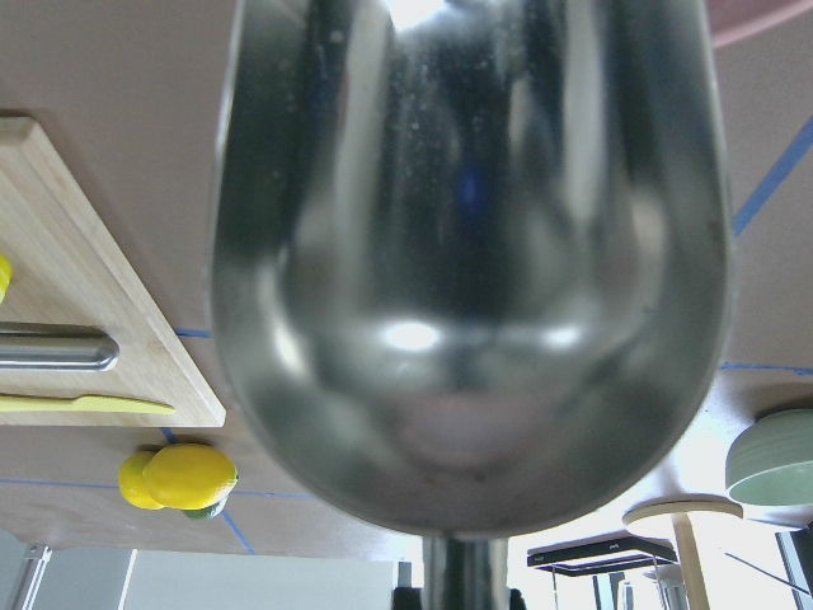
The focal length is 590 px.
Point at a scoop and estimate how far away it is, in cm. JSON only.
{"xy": [470, 276], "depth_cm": 7.7}
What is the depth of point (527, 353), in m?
0.079
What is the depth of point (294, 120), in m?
0.085
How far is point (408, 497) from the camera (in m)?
0.079
